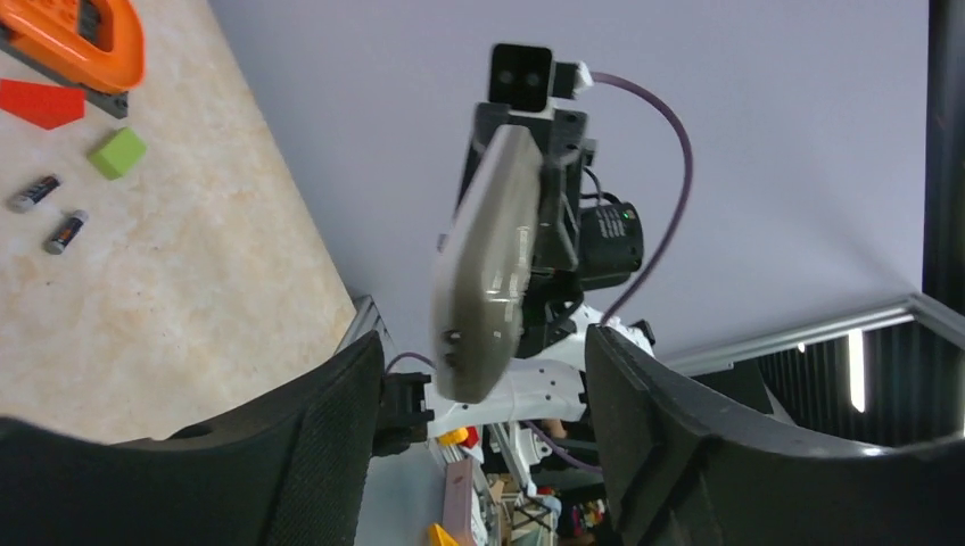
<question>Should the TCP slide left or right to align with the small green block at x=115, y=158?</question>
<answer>Left.</answer>
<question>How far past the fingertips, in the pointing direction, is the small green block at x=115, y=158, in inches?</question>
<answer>I'd say 10.4 in.</answer>
